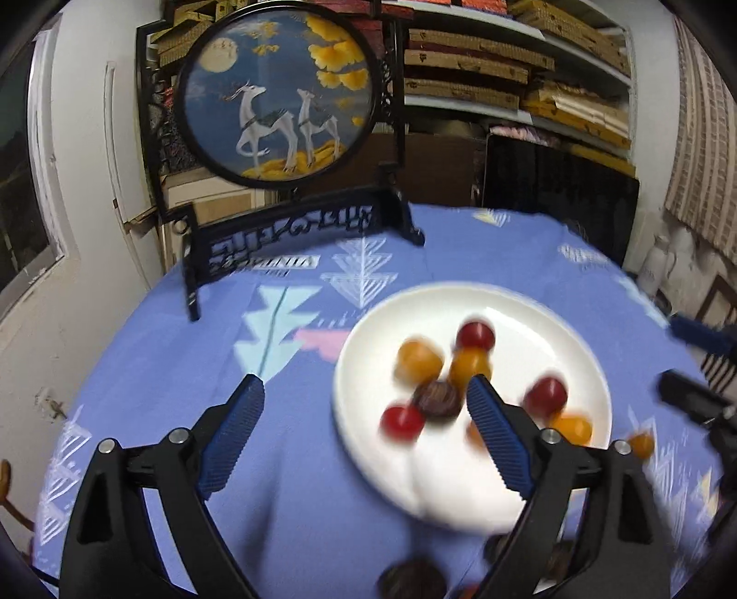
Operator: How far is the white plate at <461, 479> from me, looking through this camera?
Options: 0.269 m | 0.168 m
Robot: 0.168 m
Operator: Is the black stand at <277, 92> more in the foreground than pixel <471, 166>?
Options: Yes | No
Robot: Yes
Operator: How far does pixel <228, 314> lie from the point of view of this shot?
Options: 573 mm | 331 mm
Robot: 331 mm
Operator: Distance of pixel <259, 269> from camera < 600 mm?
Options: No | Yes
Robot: Yes
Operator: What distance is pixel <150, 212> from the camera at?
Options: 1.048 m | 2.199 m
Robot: 1.048 m
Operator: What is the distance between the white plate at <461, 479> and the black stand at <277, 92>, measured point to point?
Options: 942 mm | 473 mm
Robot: 473 mm
